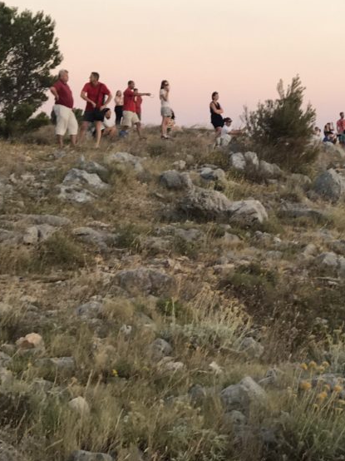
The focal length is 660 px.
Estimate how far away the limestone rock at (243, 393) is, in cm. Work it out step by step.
Opposite edges: (224, 405), (260, 385)
Real span ≈ 27.2 cm
Apparent span = √((260 - 224)² + (405 - 385)²) = 41 px
Distance = focal length × real span / apparent span = 660 × 27.2 / 41 = 437.9 cm
